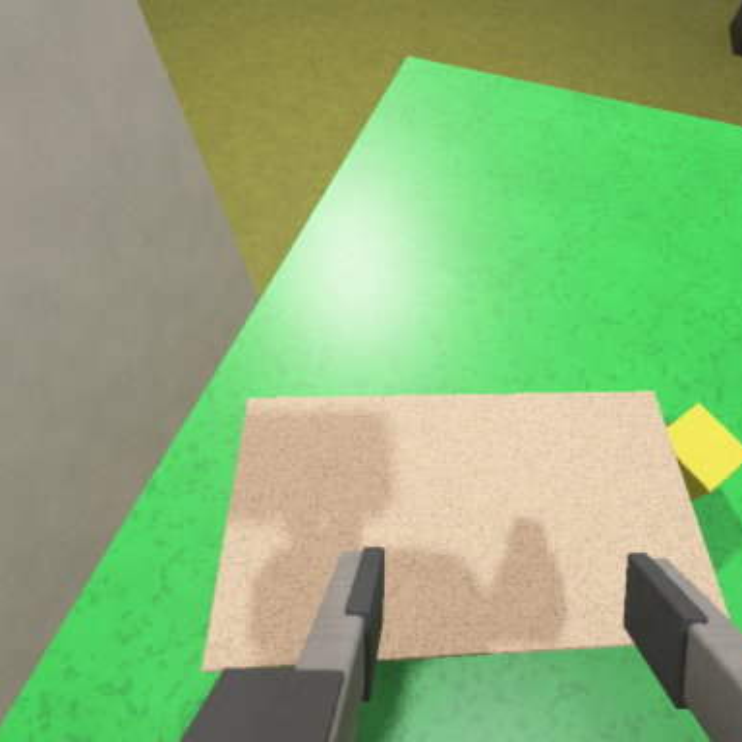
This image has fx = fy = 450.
forward reach from fingertips to point (x=424, y=493) = 3 inches
offset to the cube @ (x=704, y=451), gripper frame = right by 5 inches, up by 0 inches, forward by 5 inches
fingertip approach distance the box @ (x=451, y=520) = 3 inches
lateral gap from the fingertips to point (x=153, y=706) = left by 6 inches
sensor-to-point (x=485, y=538) distance = 8 inches
point (x=424, y=493) lateral displacement from the jaws = left by 1 inch
L/R of the box @ (x=451, y=520) w.r.t. gripper = left
remaining stroke from the gripper tips to point (x=153, y=706) = 3 inches
